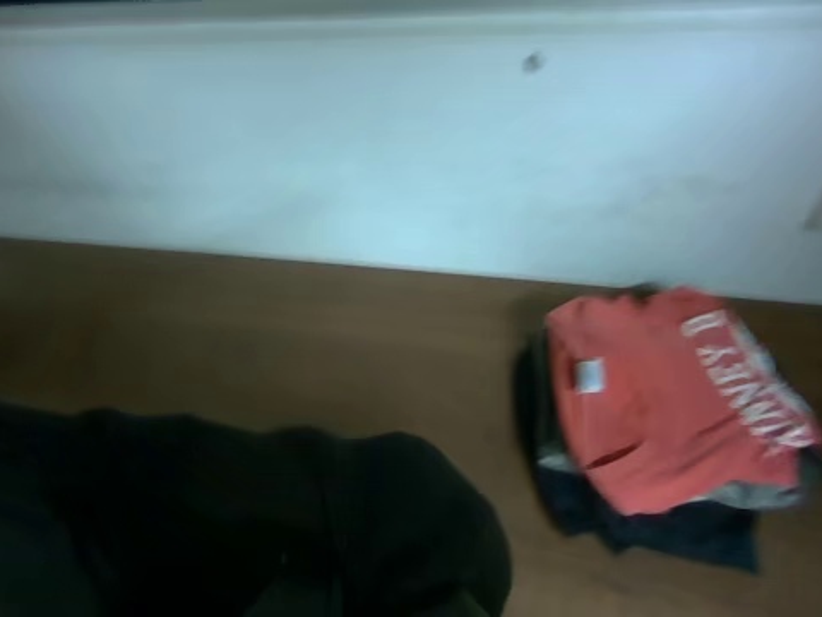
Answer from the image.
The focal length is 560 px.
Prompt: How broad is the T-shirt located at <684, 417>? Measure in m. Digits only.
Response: 0.238

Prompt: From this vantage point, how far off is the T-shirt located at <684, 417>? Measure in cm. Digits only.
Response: 56.9

